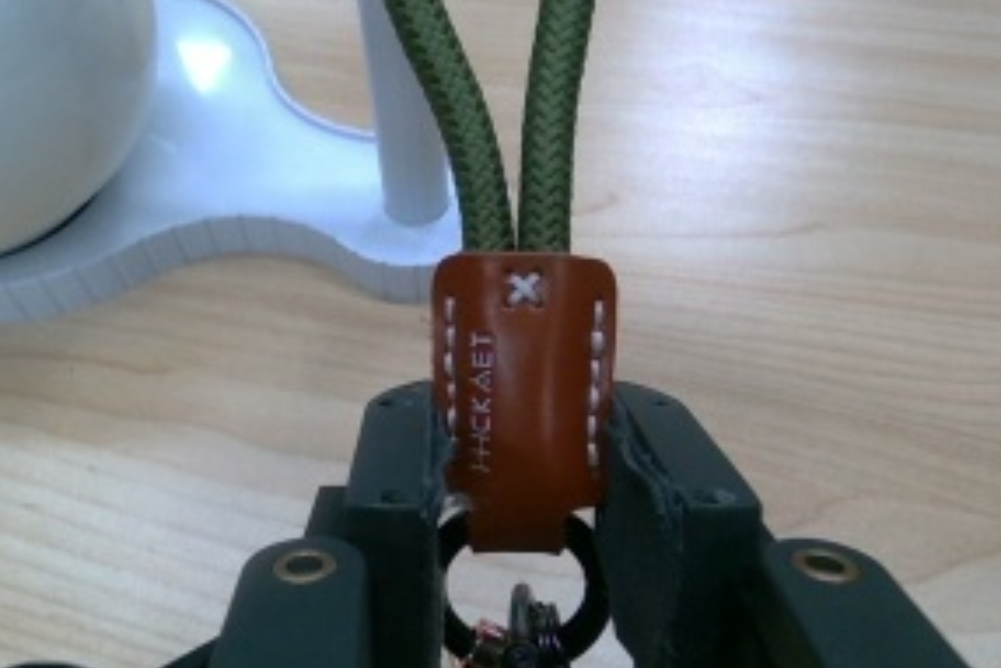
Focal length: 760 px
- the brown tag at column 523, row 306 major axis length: 0.037 m
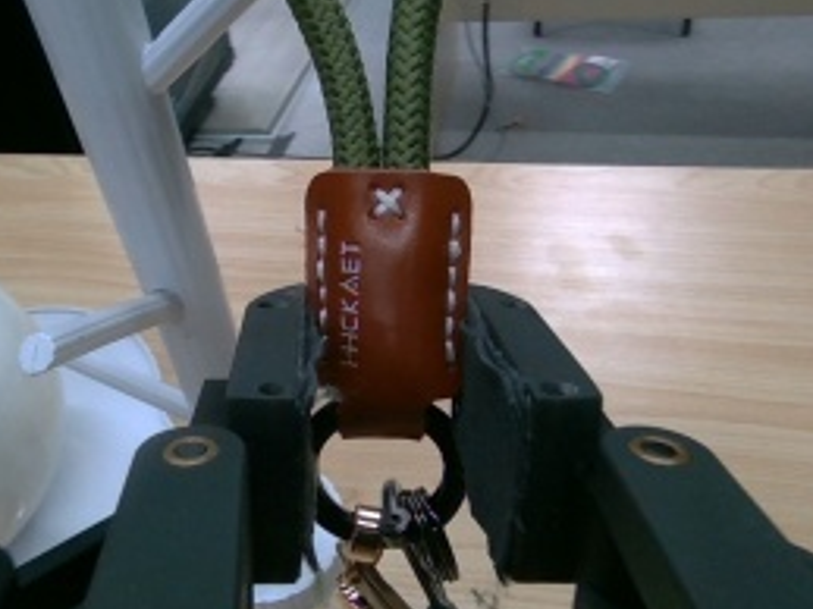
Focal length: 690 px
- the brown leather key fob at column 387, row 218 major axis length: 0.037 m
